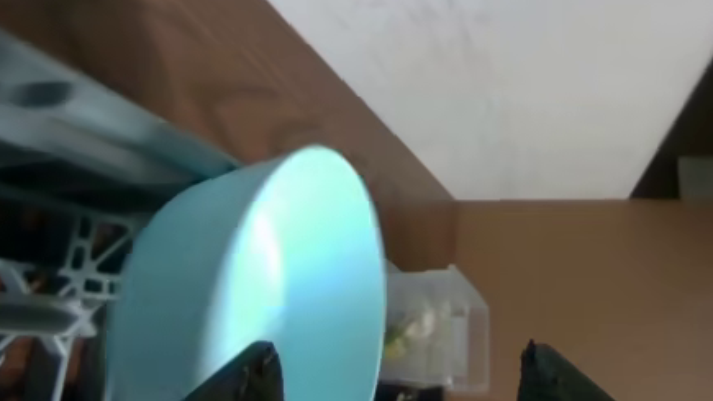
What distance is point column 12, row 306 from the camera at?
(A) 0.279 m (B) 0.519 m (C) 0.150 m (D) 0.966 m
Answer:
C
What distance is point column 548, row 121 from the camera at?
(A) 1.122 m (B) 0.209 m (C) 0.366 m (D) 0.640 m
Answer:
D
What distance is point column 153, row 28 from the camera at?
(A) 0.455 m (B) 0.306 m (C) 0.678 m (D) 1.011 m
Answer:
B
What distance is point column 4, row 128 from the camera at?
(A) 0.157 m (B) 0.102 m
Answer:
A
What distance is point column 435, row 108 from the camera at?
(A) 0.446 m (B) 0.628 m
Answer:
B
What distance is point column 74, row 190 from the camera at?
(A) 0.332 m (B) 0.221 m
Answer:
B
